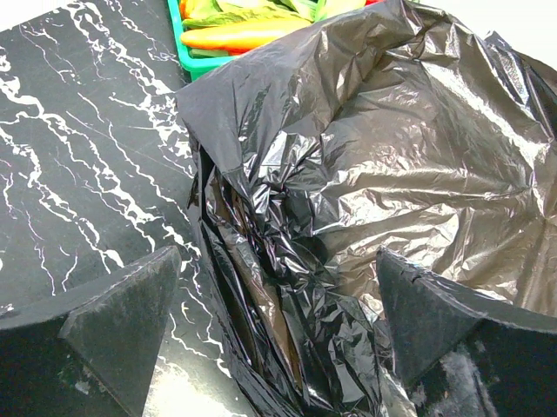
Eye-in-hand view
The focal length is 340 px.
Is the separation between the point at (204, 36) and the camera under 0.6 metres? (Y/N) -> Y
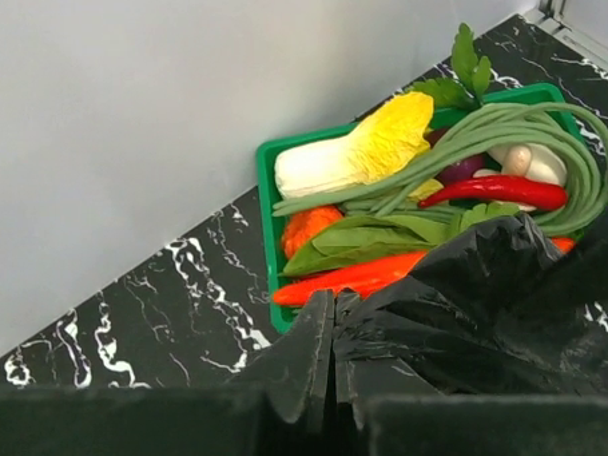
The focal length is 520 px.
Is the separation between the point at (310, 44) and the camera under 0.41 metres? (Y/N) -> N
